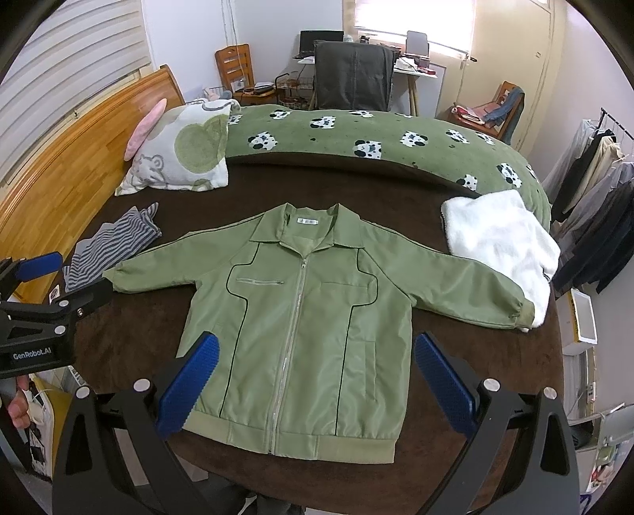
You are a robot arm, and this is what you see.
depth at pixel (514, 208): 25.8 in
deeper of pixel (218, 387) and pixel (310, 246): pixel (310, 246)
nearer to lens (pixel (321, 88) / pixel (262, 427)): pixel (262, 427)
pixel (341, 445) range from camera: 15.3 in
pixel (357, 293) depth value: 23.2 in
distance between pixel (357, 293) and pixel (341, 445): 13.9 in
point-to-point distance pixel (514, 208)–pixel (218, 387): 41.8 in
